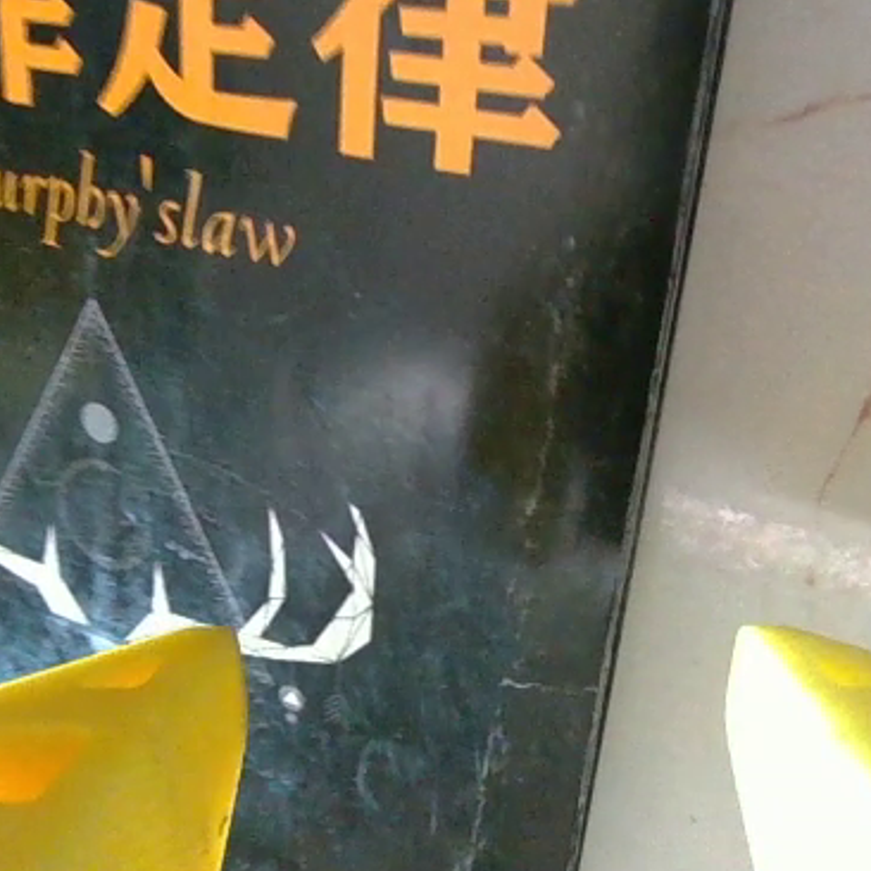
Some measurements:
Taken left-right from the claw, the cover located at (210, 139) is located 3.2 centimetres to the left.
To be level with the cover located at (210, 139), the gripper must still advance 3.8 centimetres.
